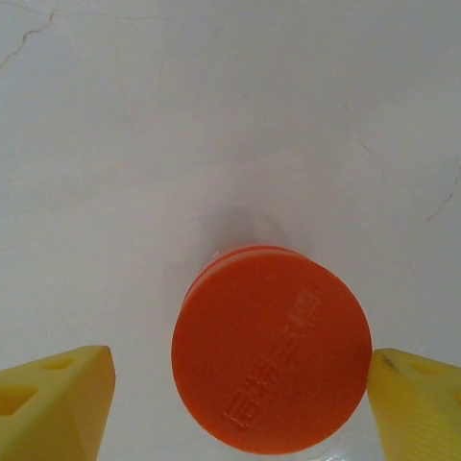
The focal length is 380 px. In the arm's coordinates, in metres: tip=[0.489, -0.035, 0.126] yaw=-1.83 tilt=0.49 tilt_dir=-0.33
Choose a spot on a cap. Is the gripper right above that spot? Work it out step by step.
Cap: at (269, 375)
Where the gripper would land: (241, 364)
Error right in the image ≈ 0.007 m
Error up in the image ≈ -0.002 m
Image right, in the arm's axes = (cos(yaw), sin(yaw)) = (cos(-1.83), sin(-1.83)) = (-0.256, -0.967)
Image up, in the arm's axes = (-sin(yaw), cos(yaw)) = (0.967, -0.256)
Move = error right × image right + error up × image up = 0.007 × (-0.256, -0.967) + (-0.002) × (0.967, -0.256) = (-0.004, -0.006) m
New position = tip + move = (0.489, -0.035) + (-0.004, -0.006) = (0.485, -0.041) m
Length of the move = √((-0.004)² + (-0.006)²) = 0.007 m
Lined up (within 0.02 m)? 0.007 < 0.02, so yes
